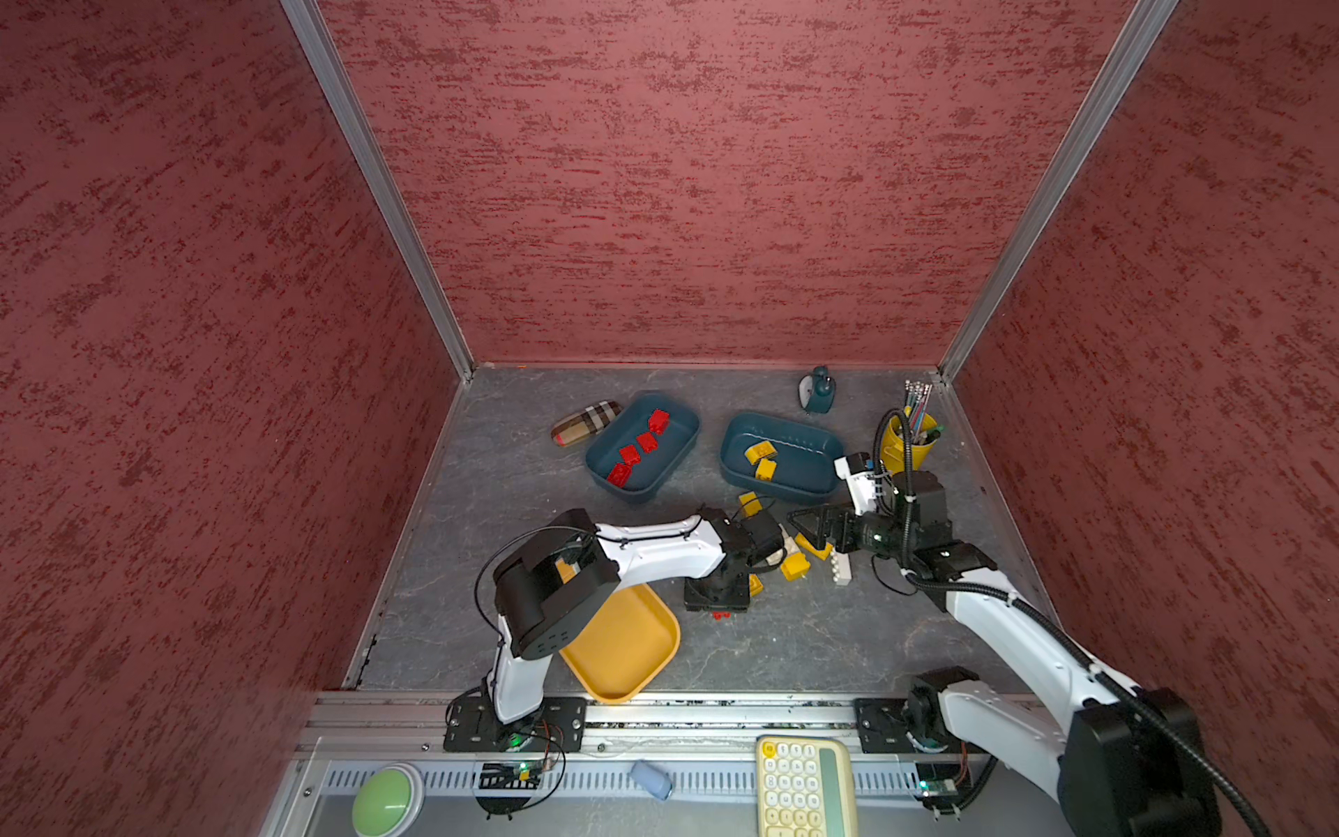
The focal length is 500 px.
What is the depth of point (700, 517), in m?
0.639
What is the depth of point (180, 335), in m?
0.561
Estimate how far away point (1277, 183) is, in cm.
58.4
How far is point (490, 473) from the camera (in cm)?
105.0
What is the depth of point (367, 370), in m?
0.888
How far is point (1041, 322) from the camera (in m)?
0.975
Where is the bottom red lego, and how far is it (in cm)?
(659, 420), 110.7 cm
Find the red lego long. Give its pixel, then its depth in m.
(620, 472), 1.019 m
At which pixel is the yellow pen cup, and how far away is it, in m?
(894, 444), 0.983 m
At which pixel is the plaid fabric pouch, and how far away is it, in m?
(584, 423), 1.096 m
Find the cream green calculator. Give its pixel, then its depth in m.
(806, 786), 0.687 m
